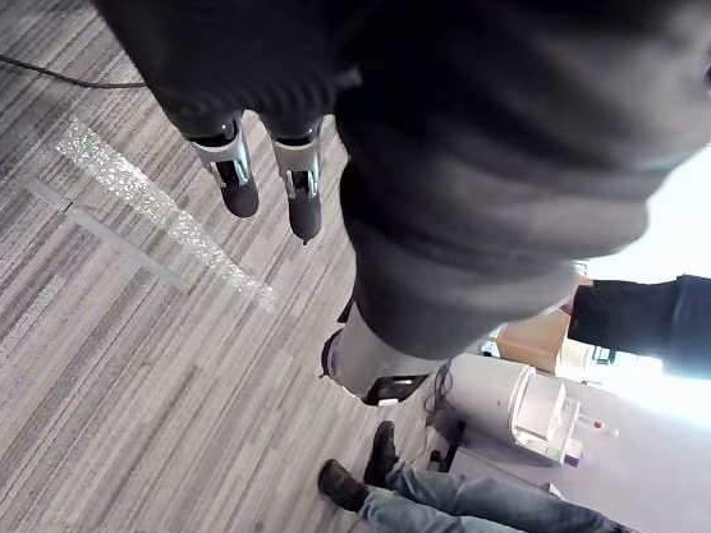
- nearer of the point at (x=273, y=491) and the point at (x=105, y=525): the point at (x=105, y=525)
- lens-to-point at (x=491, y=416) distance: 1819mm
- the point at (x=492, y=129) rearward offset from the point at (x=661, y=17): 20mm
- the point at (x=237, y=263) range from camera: 845mm
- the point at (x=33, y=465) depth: 596mm
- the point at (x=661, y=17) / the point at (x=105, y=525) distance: 979mm
